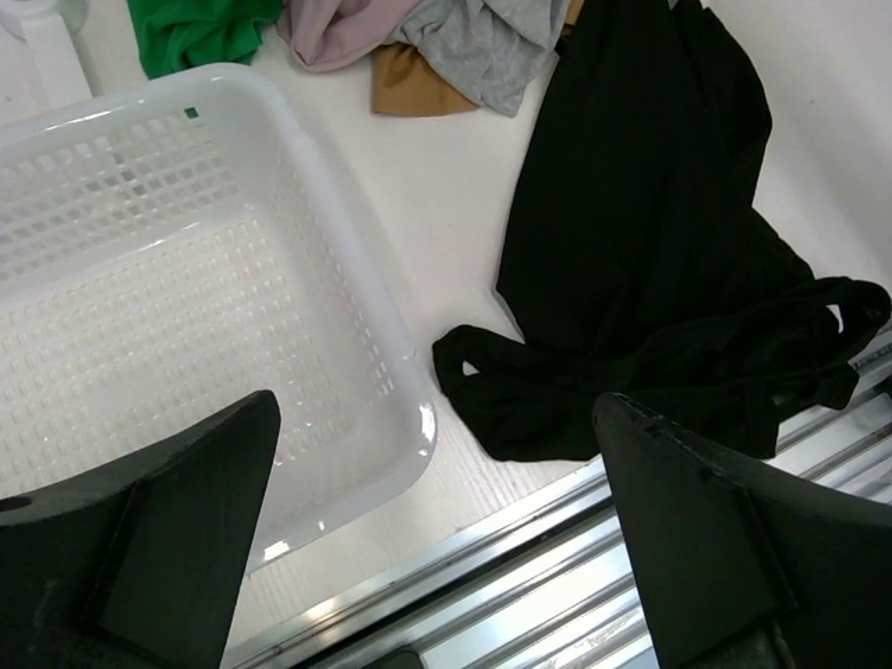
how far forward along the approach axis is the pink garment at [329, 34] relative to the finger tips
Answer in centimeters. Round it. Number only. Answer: 35
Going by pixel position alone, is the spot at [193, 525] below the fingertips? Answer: Yep
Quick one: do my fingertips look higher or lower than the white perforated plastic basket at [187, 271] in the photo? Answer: Lower
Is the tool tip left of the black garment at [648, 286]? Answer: Yep
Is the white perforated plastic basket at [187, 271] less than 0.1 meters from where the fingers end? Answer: Nope
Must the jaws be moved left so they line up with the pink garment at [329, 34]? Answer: Yep
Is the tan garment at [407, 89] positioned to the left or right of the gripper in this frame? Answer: left
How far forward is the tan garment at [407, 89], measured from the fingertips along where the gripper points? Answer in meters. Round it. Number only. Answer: 0.34
